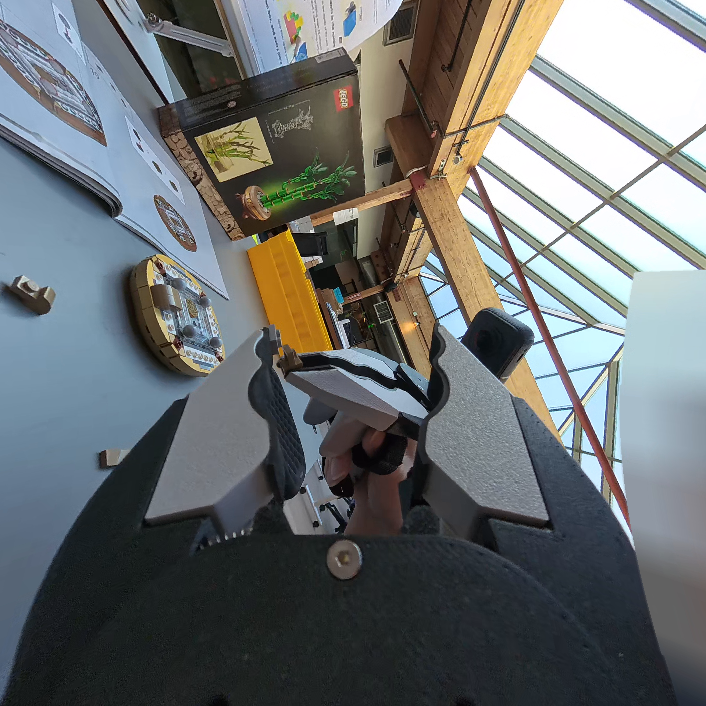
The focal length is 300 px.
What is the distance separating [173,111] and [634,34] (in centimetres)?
483.6

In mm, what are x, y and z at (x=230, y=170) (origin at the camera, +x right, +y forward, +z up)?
(-178, 431, 265)

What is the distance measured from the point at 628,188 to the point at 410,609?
5.881 metres

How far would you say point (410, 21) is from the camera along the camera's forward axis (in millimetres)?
3800

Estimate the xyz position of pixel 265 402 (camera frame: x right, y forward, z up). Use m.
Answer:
(-0.032, 0.107, -0.018)

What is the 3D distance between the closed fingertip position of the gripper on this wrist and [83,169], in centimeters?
19.2

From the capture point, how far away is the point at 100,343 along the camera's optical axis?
16.8cm

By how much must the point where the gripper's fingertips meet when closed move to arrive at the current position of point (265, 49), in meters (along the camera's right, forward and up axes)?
(-0.125, 0.272, 0.421)

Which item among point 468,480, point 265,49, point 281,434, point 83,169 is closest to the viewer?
point 468,480

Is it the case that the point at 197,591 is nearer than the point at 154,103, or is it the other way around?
the point at 197,591

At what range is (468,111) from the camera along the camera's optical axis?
12.623 feet

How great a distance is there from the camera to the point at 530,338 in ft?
0.702

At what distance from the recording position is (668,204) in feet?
12.491

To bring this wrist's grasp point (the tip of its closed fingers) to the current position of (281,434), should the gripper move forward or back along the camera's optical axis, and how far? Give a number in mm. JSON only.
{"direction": "forward", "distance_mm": 223}

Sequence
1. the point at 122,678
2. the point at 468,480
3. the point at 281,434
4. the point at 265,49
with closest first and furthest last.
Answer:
the point at 122,678 < the point at 468,480 < the point at 281,434 < the point at 265,49

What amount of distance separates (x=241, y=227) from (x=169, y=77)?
0.272 meters

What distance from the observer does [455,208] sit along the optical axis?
4.903 meters

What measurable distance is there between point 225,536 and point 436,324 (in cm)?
11.5

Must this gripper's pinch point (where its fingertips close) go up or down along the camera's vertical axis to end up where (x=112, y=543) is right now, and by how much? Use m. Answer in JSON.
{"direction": "down", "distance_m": 0.050}

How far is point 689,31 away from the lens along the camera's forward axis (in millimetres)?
2611

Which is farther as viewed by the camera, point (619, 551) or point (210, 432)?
point (210, 432)

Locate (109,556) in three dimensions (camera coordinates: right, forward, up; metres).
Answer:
(-0.045, 0.054, -0.037)

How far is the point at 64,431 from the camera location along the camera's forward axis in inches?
5.16

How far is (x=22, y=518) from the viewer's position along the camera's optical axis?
4.17 inches

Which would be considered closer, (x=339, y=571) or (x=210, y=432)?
(x=339, y=571)

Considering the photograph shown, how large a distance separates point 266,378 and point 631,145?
5.480m

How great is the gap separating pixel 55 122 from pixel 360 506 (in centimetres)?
31.6
